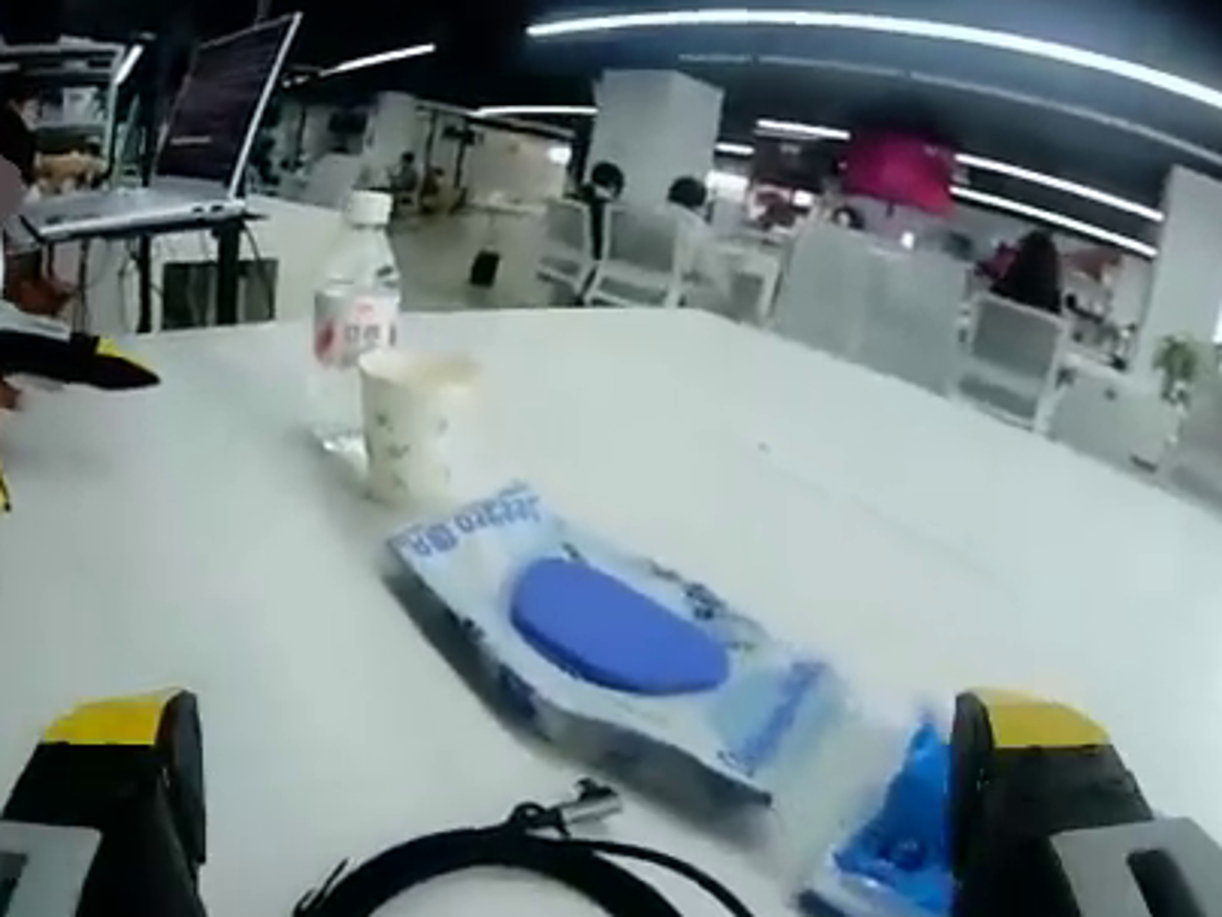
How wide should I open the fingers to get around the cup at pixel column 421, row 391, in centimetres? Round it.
6 centimeters
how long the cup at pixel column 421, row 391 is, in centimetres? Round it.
9 centimeters
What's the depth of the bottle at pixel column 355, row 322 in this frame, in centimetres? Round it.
40 centimeters
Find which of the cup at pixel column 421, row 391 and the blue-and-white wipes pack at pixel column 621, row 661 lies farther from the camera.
The cup
